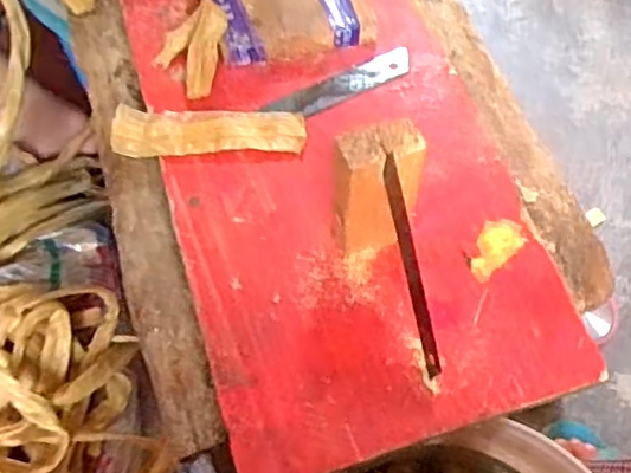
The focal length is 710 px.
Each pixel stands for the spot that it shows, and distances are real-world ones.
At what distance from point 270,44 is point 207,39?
33mm

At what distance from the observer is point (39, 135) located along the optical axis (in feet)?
2.558

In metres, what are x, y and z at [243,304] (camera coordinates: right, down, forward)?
(-0.032, 0.031, 0.329)

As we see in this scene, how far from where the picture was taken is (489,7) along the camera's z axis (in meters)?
1.055

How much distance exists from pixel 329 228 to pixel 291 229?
0.018 meters

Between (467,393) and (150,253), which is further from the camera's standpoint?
(150,253)

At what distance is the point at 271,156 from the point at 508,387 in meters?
0.162

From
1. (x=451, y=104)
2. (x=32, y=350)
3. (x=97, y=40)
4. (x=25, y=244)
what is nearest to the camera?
(x=451, y=104)

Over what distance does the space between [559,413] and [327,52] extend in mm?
514

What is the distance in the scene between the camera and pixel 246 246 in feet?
1.131

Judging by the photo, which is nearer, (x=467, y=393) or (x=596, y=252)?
(x=467, y=393)

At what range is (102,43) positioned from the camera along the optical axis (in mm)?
425

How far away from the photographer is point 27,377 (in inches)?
26.33

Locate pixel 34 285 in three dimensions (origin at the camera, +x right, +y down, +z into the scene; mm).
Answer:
(-258, 45, 696)

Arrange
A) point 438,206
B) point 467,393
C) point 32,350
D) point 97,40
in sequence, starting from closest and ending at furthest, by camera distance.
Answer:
point 467,393 → point 438,206 → point 97,40 → point 32,350

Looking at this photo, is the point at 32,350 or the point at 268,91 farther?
the point at 32,350

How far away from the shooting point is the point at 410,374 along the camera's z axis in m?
0.311

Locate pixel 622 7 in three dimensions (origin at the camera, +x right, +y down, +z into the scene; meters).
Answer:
(0.479, -0.359, 1.064)

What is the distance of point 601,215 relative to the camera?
2.840ft

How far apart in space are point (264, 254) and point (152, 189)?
74 millimetres

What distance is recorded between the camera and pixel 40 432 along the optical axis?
2.151ft

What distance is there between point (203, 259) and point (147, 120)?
0.290 ft

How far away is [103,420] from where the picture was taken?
70.3 cm
